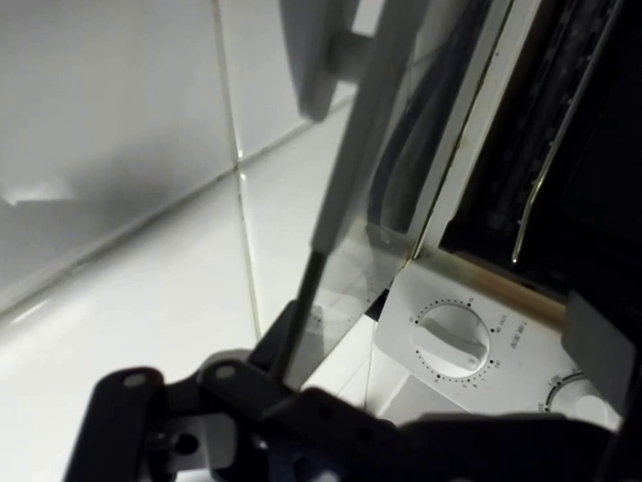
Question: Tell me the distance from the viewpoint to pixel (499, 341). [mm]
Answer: 260 mm

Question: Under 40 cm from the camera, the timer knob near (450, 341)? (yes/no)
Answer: yes

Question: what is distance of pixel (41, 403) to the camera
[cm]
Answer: 13.6 cm

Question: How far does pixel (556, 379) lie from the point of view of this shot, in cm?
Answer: 24.6 cm

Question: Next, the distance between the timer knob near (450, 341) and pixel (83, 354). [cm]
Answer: 18.7 cm

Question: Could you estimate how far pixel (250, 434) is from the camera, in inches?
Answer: 4.4 in

